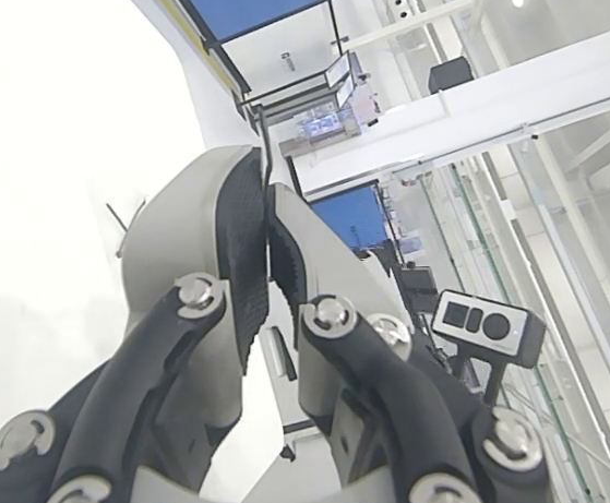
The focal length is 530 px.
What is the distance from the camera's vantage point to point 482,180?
505.2 cm

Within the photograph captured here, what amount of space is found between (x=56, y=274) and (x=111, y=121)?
19.1 centimetres

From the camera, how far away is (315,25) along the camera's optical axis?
3900 millimetres

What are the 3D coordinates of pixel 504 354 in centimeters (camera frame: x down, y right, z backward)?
(6.2, 12.5, -33.7)

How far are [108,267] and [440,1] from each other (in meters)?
5.465

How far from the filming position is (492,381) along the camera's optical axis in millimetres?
344

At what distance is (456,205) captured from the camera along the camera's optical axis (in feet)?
16.495

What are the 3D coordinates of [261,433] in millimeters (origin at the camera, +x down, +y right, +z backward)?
(207, -53, -603)

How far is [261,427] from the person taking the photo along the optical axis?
609mm

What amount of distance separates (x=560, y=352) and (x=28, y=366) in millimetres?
5498

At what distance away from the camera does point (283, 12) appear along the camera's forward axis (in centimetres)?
360.4

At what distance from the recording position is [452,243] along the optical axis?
5068 millimetres

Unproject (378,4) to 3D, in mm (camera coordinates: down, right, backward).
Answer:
(-2462, 738, -4731)

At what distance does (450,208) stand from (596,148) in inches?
54.31

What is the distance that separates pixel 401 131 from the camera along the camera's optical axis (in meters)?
3.620

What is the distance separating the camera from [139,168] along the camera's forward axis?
1.578ft
